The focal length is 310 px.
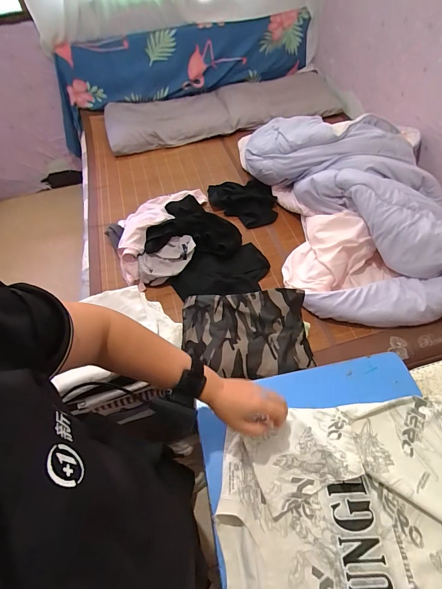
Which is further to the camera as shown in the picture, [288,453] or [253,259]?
[253,259]

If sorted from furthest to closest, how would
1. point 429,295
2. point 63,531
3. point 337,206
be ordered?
1. point 337,206
2. point 429,295
3. point 63,531

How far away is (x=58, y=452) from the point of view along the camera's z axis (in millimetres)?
188

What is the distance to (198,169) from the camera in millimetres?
1747

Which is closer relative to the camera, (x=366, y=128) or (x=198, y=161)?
(x=366, y=128)

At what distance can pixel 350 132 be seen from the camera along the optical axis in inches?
46.92

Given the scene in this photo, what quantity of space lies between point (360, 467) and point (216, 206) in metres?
1.207

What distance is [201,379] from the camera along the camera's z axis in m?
0.436

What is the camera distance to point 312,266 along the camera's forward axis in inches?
42.89

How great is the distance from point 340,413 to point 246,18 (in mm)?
2355

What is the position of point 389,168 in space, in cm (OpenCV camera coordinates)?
(62.3, -46.7, 115.3)

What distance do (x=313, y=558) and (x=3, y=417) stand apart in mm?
467

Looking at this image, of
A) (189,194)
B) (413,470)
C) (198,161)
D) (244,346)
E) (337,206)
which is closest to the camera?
(413,470)

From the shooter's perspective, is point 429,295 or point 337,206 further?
point 337,206

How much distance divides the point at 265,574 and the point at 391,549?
7.05 inches

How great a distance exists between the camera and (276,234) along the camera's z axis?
1344 millimetres

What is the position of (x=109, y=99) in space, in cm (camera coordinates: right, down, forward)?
(-69.0, -121.1, 193.2)

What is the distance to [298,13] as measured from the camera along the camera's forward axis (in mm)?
1807

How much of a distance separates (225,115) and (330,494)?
195.6 cm

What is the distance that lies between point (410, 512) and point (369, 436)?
108mm

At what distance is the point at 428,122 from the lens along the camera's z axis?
4.577ft

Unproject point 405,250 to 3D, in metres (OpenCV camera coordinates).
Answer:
(0.575, -0.137, 0.971)

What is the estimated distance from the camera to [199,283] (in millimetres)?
1147
